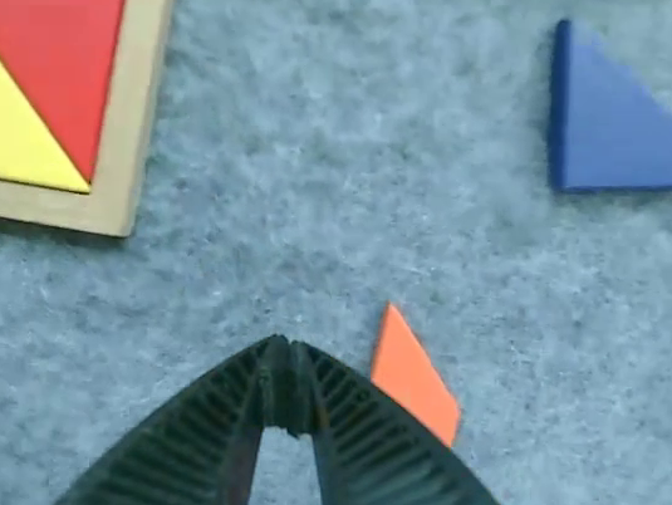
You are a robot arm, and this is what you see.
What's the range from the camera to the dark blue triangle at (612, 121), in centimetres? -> 15.2 cm
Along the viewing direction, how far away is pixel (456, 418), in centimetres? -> 15.4 cm
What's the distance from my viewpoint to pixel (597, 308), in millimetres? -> 163 mm
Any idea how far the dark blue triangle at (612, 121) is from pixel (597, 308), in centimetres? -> 5.2 cm
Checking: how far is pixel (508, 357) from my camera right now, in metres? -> 0.163 m
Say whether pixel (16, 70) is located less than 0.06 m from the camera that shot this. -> no
